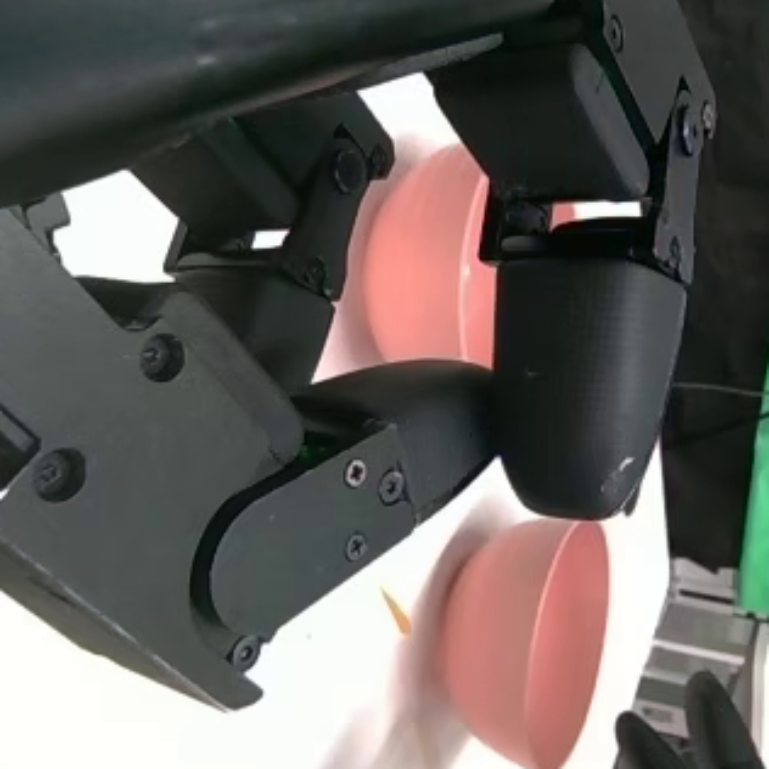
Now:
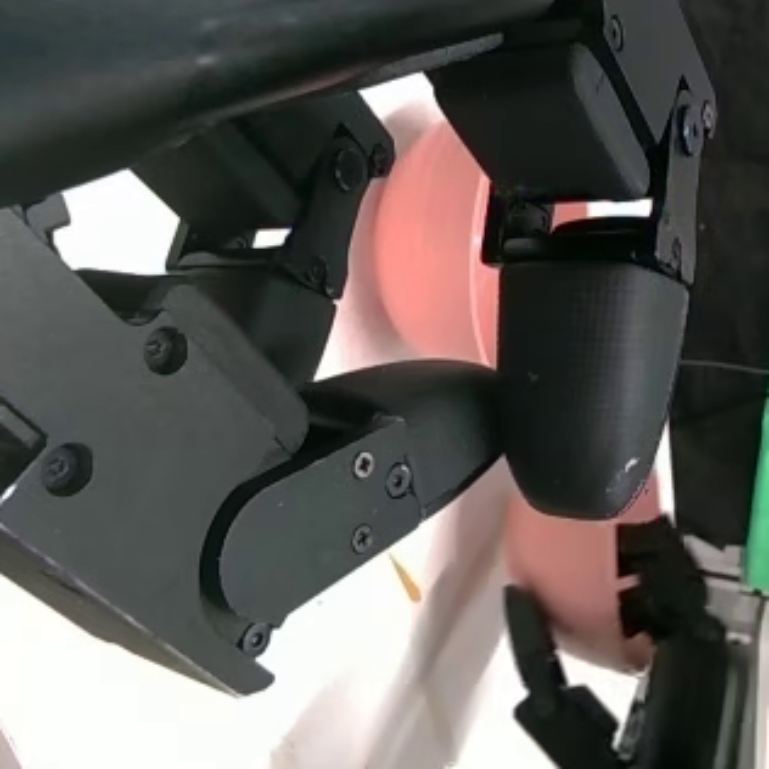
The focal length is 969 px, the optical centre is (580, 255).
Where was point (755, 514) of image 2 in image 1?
[748, 537]
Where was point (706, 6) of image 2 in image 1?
[696, 31]
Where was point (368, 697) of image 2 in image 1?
[358, 729]
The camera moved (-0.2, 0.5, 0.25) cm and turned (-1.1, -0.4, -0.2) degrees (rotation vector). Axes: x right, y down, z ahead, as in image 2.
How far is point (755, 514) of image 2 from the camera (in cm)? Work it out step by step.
Same point in image 1: (748, 537)
Lens distortion: small
Corrected for the turn = (748, 537) rotated by (1.1, 0.4, 0.2) degrees = (753, 518)
Disparity in y = 518 - 514 = 4 px, too small to triangulate
Depth by eye ≈ 110.3 cm
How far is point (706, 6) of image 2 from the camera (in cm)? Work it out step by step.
Same point in image 1: (696, 31)
Lens distortion: small
Corrected for the turn = (696, 31) rotated by (1.1, 0.4, 0.2) degrees = (704, 12)
Disparity in y = 12 - 6 = 6 px, too small to triangulate
Depth by eye ≈ 87.4 cm
